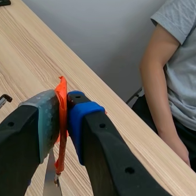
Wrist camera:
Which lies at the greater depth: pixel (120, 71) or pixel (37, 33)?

Pixel (120, 71).

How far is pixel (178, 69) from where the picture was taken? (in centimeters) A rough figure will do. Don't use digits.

Eighty centimetres.

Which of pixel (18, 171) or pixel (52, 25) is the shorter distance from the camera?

Pixel (18, 171).

